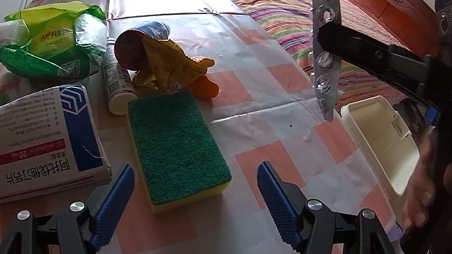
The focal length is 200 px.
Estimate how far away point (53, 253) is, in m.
0.096
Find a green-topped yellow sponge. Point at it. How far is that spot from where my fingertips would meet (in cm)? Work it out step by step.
Where the fingertips would meet: pixel (195, 164), depth: about 13.1 cm
Green-topped yellow sponge: pixel (182, 165), depth: about 13.6 cm
Ahead = object depth - fingertip depth = 13.6 - 13.1 = 0.5 cm
Right of the fingertips: about -0.9 cm
Down from the fingertips: about 0.2 cm
Distance = sqrt(ahead^2 + right^2 + down^2) = sqrt(0.5^2 + (-0.9)^2 + 0.2^2) = 1.0 cm
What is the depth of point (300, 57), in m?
0.347
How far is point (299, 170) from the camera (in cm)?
17.5
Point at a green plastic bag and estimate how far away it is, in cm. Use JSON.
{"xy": [67, 42], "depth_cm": 15.2}
